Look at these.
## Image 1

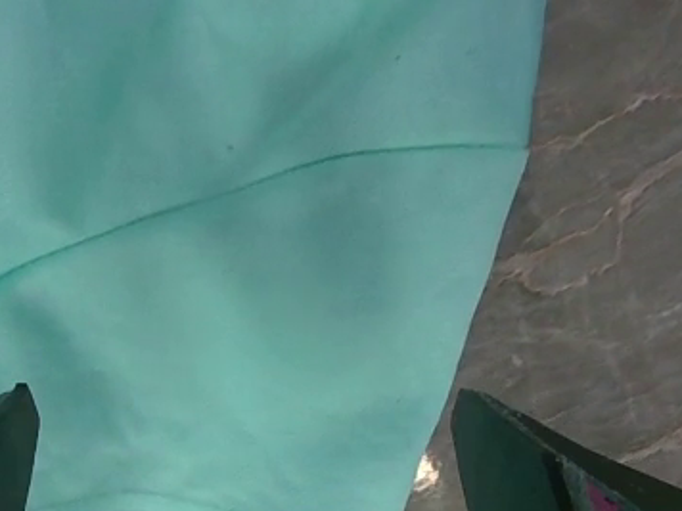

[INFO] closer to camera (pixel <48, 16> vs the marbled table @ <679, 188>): pixel <48, 16>
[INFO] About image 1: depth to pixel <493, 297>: 218 mm
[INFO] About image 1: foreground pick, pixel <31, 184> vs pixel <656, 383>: pixel <31, 184>
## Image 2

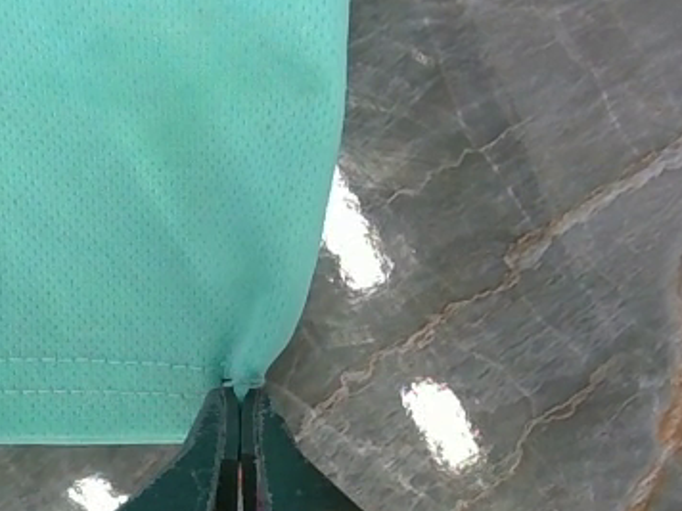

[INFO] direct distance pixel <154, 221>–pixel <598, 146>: 89 mm
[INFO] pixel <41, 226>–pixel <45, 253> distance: 5 mm
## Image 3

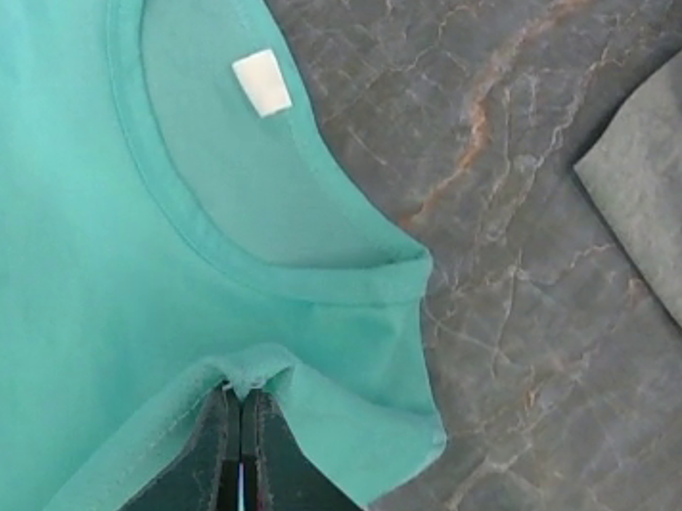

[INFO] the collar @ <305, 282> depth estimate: 304 mm
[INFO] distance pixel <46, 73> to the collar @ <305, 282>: 135 mm
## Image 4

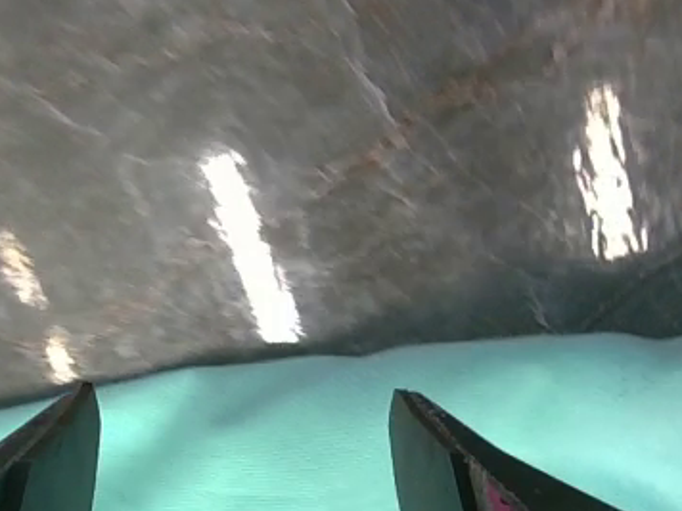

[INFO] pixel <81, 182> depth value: 203 mm
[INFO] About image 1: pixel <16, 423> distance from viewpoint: 131 mm
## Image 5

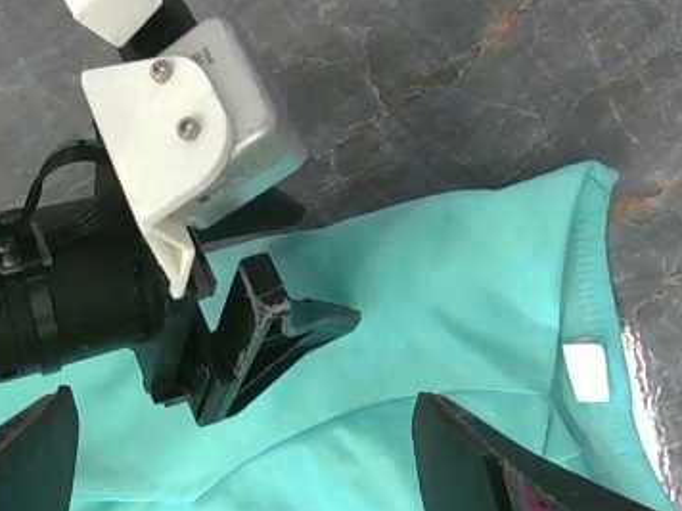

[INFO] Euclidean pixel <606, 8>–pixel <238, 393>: 232 mm
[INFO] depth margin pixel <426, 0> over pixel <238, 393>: 71 mm
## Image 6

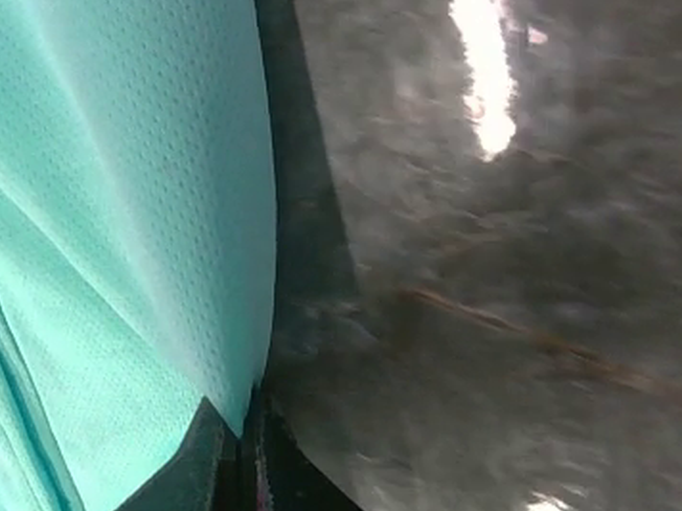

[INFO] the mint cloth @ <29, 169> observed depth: 143 mm
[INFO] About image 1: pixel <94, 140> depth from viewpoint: 191 mm
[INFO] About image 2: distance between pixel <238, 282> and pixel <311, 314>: 17 mm
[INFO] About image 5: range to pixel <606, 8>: 350 mm
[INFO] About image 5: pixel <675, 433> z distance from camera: 338 mm
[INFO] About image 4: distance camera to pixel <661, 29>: 169 mm
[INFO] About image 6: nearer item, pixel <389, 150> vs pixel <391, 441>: pixel <389, 150>
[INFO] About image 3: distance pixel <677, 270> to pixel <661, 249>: 11 mm
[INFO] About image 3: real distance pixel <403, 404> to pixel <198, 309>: 89 mm
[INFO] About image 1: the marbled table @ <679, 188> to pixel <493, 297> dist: 59 mm
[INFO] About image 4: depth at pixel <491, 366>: 173 mm
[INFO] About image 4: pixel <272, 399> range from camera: 195 mm
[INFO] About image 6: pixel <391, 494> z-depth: 142 mm
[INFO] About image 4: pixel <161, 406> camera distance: 209 mm
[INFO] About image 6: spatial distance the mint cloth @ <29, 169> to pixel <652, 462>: 121 mm
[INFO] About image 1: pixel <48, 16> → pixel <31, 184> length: 43 mm
